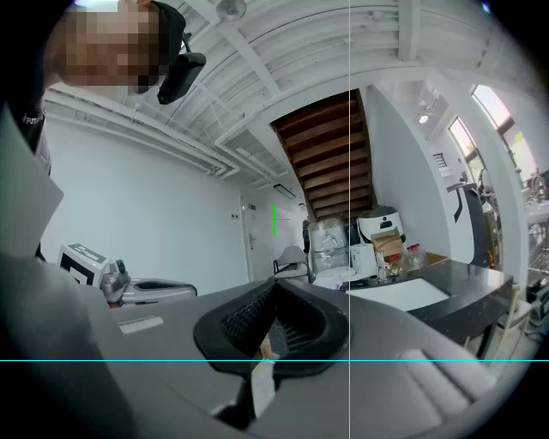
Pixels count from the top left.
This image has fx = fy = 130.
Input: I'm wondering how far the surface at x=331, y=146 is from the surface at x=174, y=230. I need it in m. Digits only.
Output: 2.57
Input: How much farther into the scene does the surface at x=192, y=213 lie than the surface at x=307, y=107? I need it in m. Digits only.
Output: 0.33
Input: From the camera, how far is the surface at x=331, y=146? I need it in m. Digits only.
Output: 1.74
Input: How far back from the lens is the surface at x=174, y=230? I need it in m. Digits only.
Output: 1.52
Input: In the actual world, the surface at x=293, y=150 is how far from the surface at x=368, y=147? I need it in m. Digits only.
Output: 1.18
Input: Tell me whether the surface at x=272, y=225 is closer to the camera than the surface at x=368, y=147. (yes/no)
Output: no
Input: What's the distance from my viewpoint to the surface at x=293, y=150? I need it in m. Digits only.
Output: 1.94
